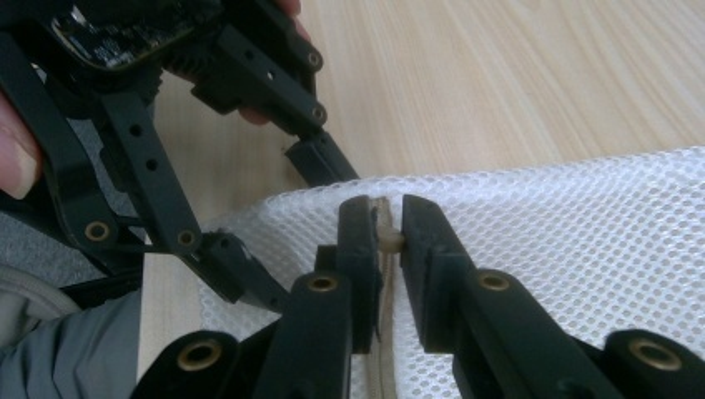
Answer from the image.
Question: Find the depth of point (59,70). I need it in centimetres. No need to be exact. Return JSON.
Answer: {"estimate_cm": 10}

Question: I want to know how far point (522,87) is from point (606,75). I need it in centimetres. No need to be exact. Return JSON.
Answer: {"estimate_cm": 4}

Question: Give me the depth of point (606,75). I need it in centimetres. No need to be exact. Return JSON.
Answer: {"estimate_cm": 19}

